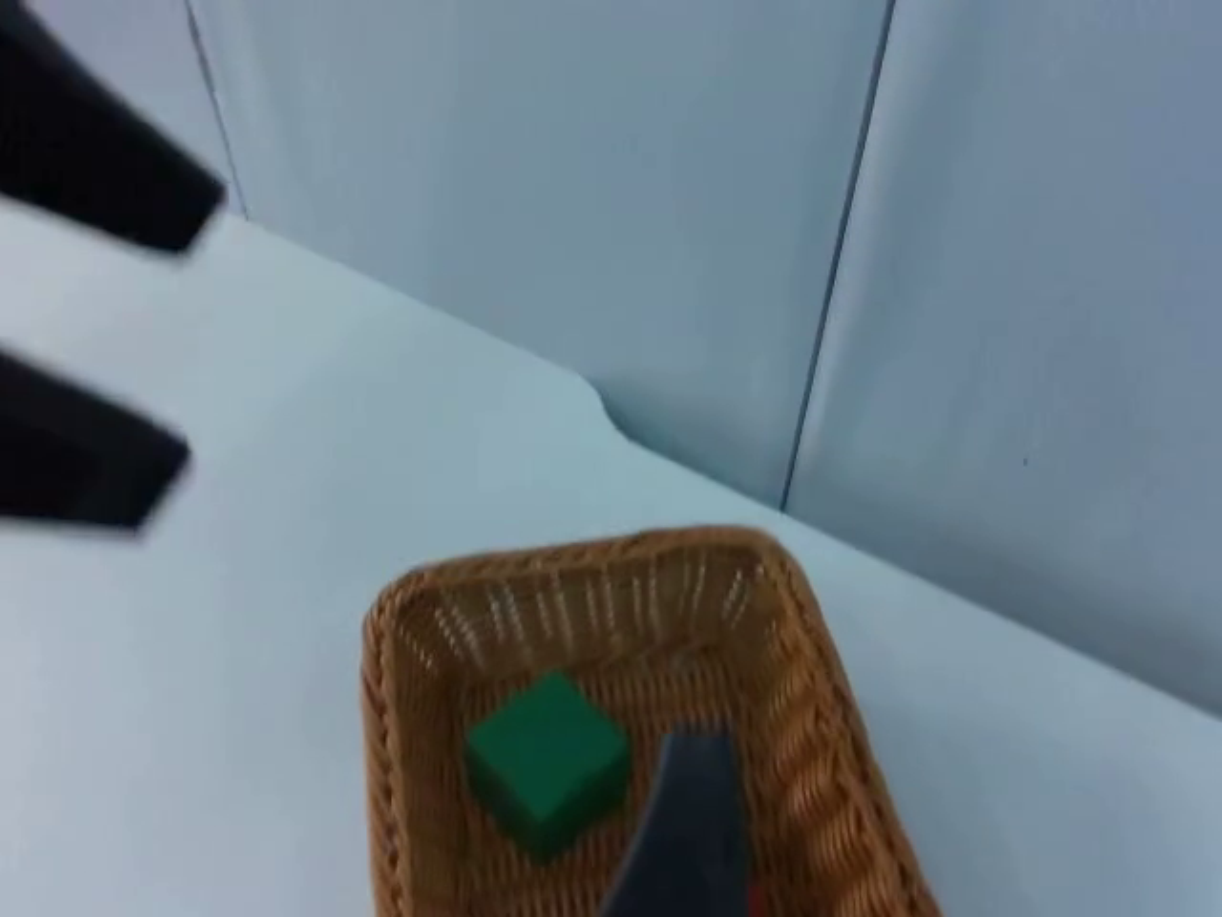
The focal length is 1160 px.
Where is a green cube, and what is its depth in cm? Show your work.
Position in the image: (545, 759)
Edges: (490, 811), (605, 717)
Apparent span = sqrt((605 - 490)^2 + (811 - 717)^2) = 149 px
Actual span: about 6.3 cm
Distance = focal length * actual span / apparent span = 1160 * 6.3 / 149 = 49.0 cm
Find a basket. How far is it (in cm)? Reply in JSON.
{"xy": [684, 625], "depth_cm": 54.7}
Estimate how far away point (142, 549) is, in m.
0.60
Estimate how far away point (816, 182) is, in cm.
49.8
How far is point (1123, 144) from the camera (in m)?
0.41
